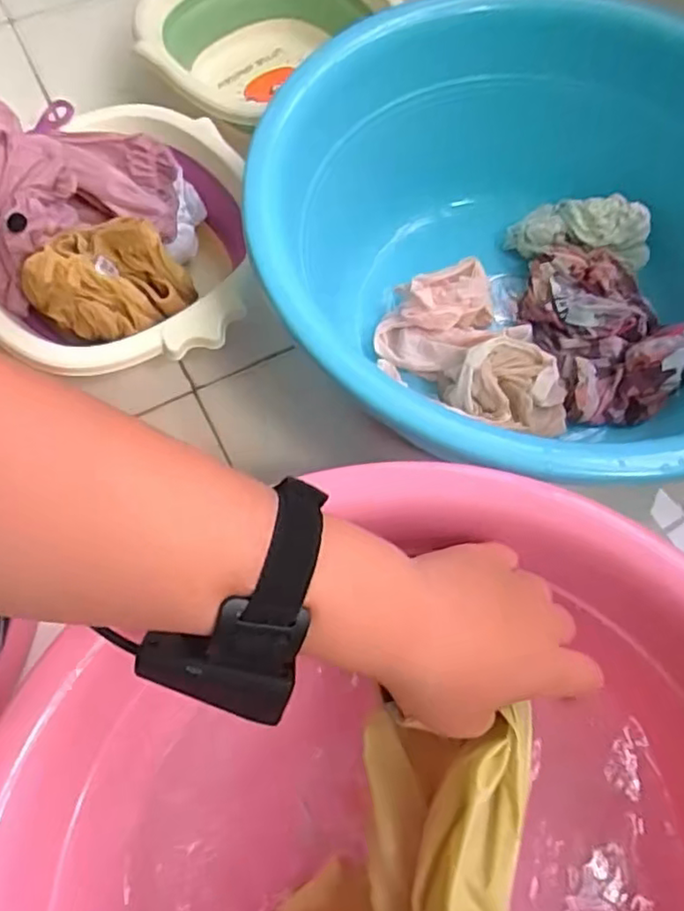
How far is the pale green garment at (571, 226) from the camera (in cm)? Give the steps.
Endpoints: (505, 235), (650, 253)
Physical size ≈ 13.8 cm
Size in the image = √((650 - 505)² + (253 - 235)²) = 146 px
Focal length ≈ 640 px
Depth = focal length · physical size / size in the image = 640 · 13.8 / 146 = 60.5 cm
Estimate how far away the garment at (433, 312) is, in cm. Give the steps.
Endpoints: (436, 271), (436, 381)
Physical size ≈ 10.0 cm
Size in the image = 381 - 271 = 110 px
Depth = focal length · physical size / size in the image = 640 · 10.0 / 110 = 58.2 cm
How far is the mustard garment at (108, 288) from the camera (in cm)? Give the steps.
Endpoints: (38, 314), (168, 250)
Physical size ≈ 11.6 cm
Size in the image = √((168 - 38)² + (314 - 250)²) = 145 px
Depth = focal length · physical size / size in the image = 640 · 11.6 / 145 = 51.2 cm
